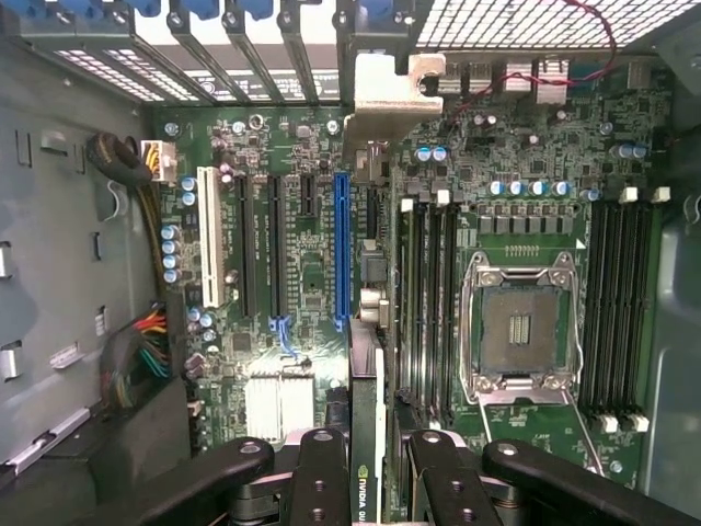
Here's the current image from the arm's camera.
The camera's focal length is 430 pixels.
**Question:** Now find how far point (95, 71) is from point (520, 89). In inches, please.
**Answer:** Around 8.5 in.

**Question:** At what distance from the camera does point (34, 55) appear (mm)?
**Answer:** Around 173 mm.

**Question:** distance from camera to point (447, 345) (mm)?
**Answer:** Around 283 mm.

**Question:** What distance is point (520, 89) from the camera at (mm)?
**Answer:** Around 237 mm.

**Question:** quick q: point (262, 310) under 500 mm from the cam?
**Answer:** Yes.

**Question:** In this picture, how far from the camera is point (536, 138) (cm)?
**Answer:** Around 25.7 cm.

